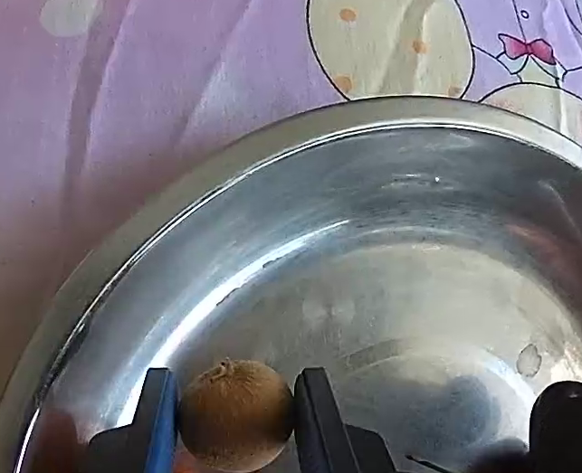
Comparing pixel column 408, row 467 and pixel column 338, row 144, the more distant object is pixel column 408, row 467.
Along the camera's viewing axis, pixel column 144, row 403 is 10.2 cm out.
The straight-line distance between pixel column 59, row 171 and pixel column 144, row 403 is 6.8 cm.
Depth-wise, of pixel column 244, row 429 and pixel column 265, row 240, the nearer is pixel column 244, row 429.
